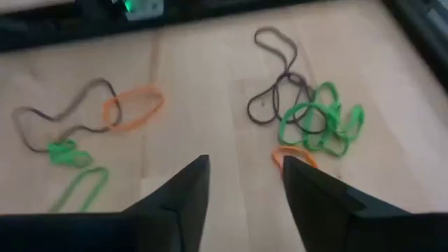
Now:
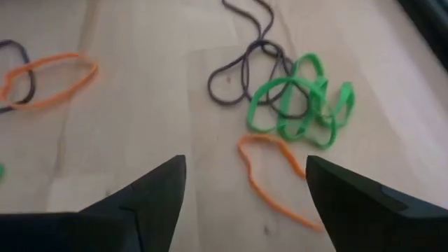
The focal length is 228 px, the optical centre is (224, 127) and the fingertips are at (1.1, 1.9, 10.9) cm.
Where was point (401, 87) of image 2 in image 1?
[405, 107]
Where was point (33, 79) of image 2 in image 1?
[119, 108]
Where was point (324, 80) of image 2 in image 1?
[338, 104]
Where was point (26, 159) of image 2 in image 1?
[121, 165]
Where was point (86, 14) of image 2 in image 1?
[151, 54]
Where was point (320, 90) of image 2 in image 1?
[335, 112]
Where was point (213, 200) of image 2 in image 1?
[254, 197]
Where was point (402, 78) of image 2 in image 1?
[406, 100]
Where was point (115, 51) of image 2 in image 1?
[175, 83]
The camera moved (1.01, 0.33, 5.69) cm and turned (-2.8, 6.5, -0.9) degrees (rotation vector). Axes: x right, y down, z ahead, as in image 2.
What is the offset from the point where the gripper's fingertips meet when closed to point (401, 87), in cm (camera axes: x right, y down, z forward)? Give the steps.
In image 1: (405, 107)
Lens distortion: small
Without the rotation = (405, 107) rotated by (2.8, -6.5, 0.9) degrees = (367, 100)
Parallax in x = 367 − 401 = -34 px
Pixels from centre = 367 − 224 = 143 px
Depth = (focal length × move right − pixels from centre × move ahead) ÷ parallax = (228 × 1.01 − 143 × 5.69) ÷ (-34) = (230.28 − 813.67) ÷ (-34) = -583.39 ÷ (-34) = 17.2 cm
Right of the camera ≈ 13.6 cm
Down from the camera ≈ -3.1 cm
Offset = (right, down, depth) − fingertips = (13.6, -3.1, 17.2) − (1.1, 1.9, 10.9) = (12.5, -5.0, 6.3) cm
Between the fingers? no
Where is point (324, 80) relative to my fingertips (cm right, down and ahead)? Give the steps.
In image 1: (338, 104)
Lens distortion: small
Without the rotation = (338, 104) rotated by (2.8, -6.5, 0.9) degrees = (308, 96)
Parallax in x = 308 − 324 = -16 px
Pixels from centre = 308 − 224 = 84 px
Depth = (focal length × move right − pixels from centre × move ahead) ÷ parallax = (228 × 1.01 − 84 × 5.69) ÷ (-16) = (230.28 − 477.96) ÷ (-16) = -247.68 ÷ (-16) = 15.5 cm
Right of the camera = (x − centre x) × depth ÷ focal length = (324 − 224) × 15.5 ÷ 228 = 6.8 cm
Down from the camera = (y − centre y) × depth ÷ focal length = (80 − 127) × 15.5 ÷ 228 = -3.2 cm
Offset = (right, down, depth) − fingertips = (6.8, -3.2, 15.5) − (1.1, 1.9, 10.9) = (5.7, -5.1, 4.6) cm
Between the fingers? no
